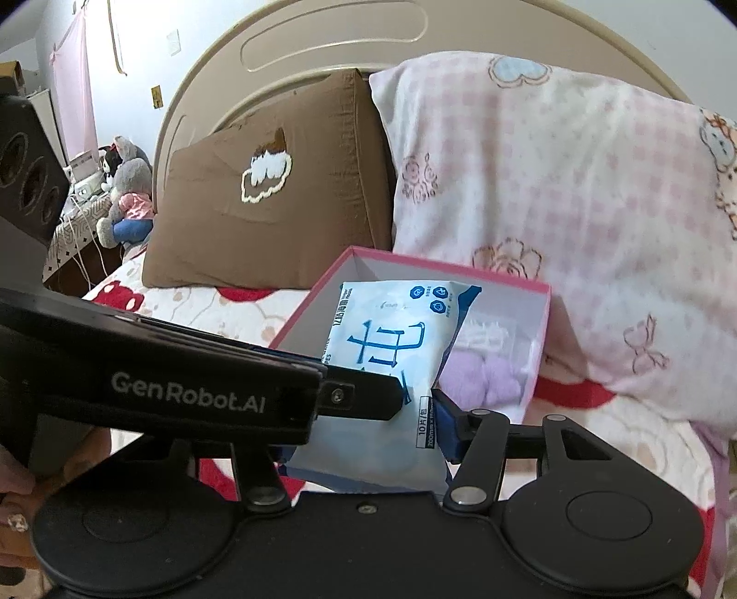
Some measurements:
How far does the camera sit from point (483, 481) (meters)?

It's roughly 0.061 meters from the lens.

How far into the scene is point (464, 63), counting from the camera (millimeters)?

326 millimeters from the camera.

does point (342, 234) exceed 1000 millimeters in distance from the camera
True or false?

false

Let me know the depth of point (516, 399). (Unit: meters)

Roughly 0.380 meters from the viewpoint.

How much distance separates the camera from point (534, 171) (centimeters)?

Close to 34.3 centimeters.

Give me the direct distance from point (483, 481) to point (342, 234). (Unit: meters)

That's roughly 0.497 meters.

